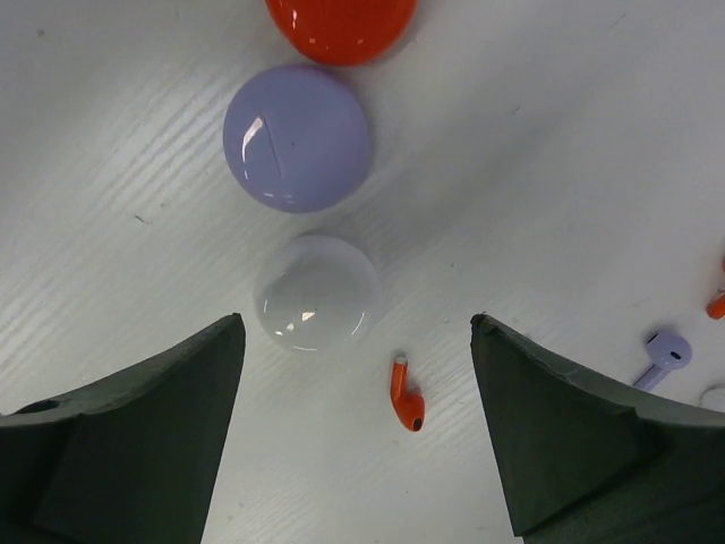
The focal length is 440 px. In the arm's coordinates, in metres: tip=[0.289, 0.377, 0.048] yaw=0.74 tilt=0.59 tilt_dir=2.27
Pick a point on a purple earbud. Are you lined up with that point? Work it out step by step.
Purple earbud: pixel (671, 351)
Going straight down, the gripper lands at: (355, 290)
Error right in the picture ≈ 0.133 m
Error up in the picture ≈ -0.025 m
Picture right, in the arm's axes = (cos(yaw), sin(yaw)) = (cos(0.74), sin(0.74)) = (0.738, 0.674)
Picture up, in the arm's axes = (-sin(yaw), cos(yaw)) = (-0.674, 0.738)
Move = error right * picture right + error up * picture up = 0.133 * (0.738, 0.674) + (-0.025) * (-0.674, 0.738) = (0.115, 0.071) m
Goal = tip + move = (0.289, 0.377) + (0.115, 0.071) = (0.404, 0.448) m
Distance to move = sqrt(0.115^2 + 0.071^2) = 0.135 m
Lined up (within 0.02 m)? 0.135 >= 0.02, so no
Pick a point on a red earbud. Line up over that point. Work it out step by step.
Red earbud: pixel (409, 402)
Going straight down, the gripper lands at: (355, 290)
Error right in the picture ≈ 0.024 m
Error up in the picture ≈ -0.051 m
Picture right, in the arm's axes = (cos(yaw), sin(yaw)) = (cos(0.74), sin(0.74)) = (0.738, 0.674)
Picture up, in the arm's axes = (-sin(yaw), cos(yaw)) = (-0.674, 0.738)
Move = error right * picture right + error up * picture up = 0.024 * (0.738, 0.674) + (-0.051) * (-0.674, 0.738) = (0.052, -0.021) m
Goal = tip + move = (0.289, 0.377) + (0.052, -0.021) = (0.341, 0.356) m
Distance to move = sqrt(0.052^2 + (-0.021)^2) = 0.056 m
Lined up before moving (within 0.02 m)? 0.056 >= 0.02, so no
